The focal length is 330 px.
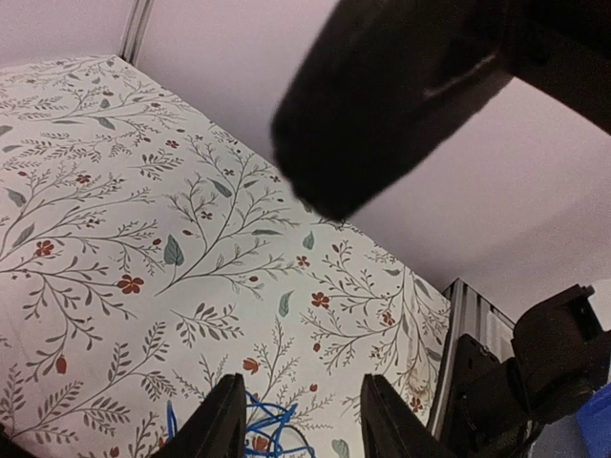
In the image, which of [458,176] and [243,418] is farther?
[458,176]

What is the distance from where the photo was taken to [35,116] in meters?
0.278

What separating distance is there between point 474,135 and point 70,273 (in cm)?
43.7

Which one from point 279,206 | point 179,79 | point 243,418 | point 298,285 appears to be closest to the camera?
point 243,418

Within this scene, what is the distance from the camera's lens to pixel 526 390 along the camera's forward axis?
0.178 m

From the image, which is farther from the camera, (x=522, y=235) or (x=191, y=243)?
(x=522, y=235)

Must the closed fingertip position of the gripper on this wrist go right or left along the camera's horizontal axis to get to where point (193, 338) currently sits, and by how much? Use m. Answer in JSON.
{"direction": "left", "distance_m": 0.075}

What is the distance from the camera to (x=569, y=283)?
1.174 ft

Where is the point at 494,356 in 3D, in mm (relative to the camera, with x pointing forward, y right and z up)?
(325, 231, -159)

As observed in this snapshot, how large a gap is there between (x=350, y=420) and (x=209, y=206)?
23.0 cm

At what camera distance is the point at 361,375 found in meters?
0.244

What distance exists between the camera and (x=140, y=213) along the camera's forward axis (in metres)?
0.263

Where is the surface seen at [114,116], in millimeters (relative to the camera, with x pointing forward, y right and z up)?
(347, -237, 135)

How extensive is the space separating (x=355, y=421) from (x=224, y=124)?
468mm

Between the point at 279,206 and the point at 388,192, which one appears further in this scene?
the point at 388,192

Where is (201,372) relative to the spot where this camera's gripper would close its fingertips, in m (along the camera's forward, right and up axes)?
(0.097, -0.066, -0.045)

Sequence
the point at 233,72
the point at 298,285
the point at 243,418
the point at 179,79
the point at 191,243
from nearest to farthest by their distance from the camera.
the point at 243,418 → the point at 191,243 → the point at 298,285 → the point at 233,72 → the point at 179,79

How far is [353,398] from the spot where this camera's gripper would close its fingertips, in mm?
160

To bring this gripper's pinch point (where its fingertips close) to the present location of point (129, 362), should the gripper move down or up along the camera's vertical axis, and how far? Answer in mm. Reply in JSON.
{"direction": "down", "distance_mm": 34}

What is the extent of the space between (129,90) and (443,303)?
1.737 feet

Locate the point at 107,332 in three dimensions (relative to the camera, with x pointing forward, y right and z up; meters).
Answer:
(0.177, -0.126, -0.070)

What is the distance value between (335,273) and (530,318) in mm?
190

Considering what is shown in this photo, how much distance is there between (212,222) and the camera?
0.298m

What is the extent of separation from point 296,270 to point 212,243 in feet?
0.267

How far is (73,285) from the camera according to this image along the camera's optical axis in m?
0.186

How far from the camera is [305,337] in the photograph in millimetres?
250

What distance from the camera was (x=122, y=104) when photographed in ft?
1.232
